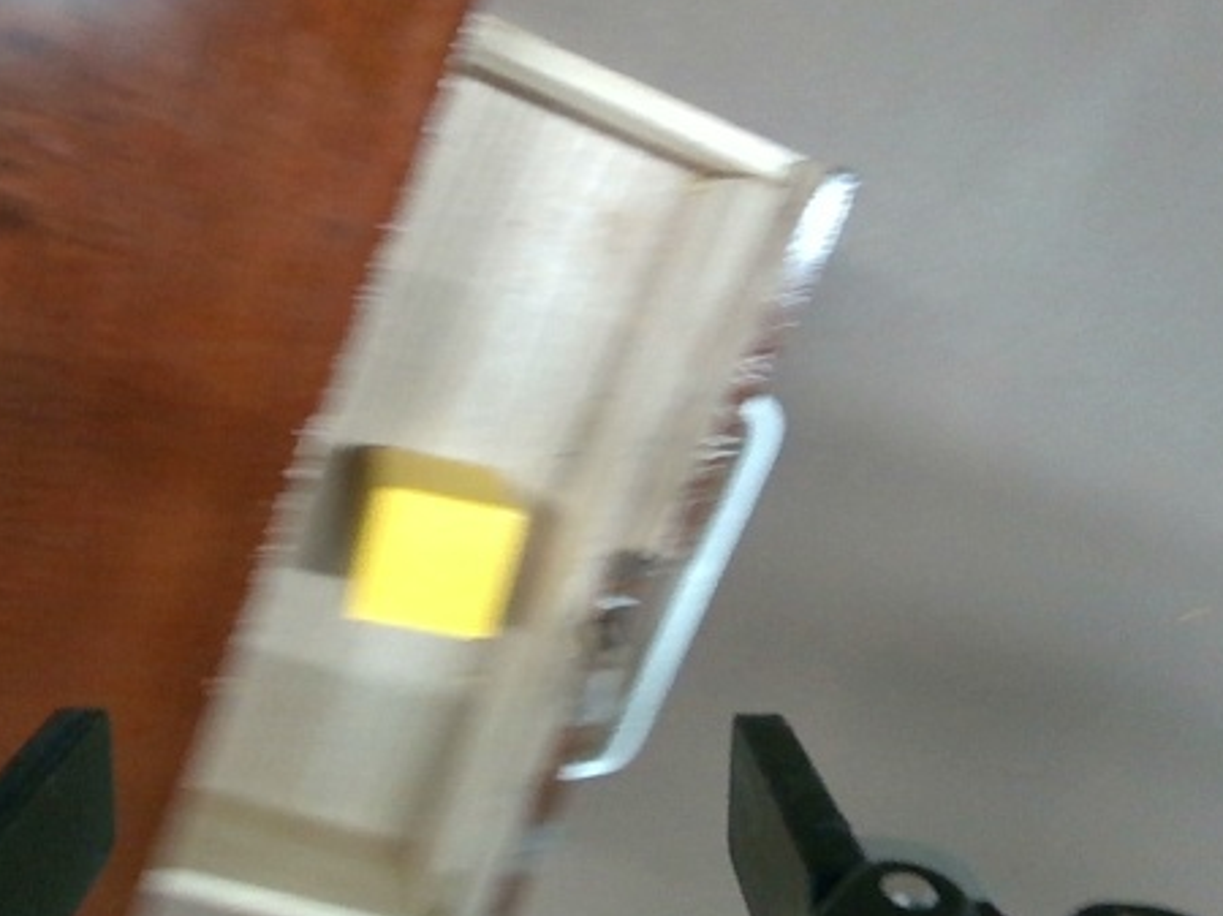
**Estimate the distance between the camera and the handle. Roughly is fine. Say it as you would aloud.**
Forty centimetres

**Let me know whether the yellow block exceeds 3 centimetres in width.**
Yep

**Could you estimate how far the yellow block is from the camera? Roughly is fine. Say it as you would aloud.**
Thirty-seven centimetres

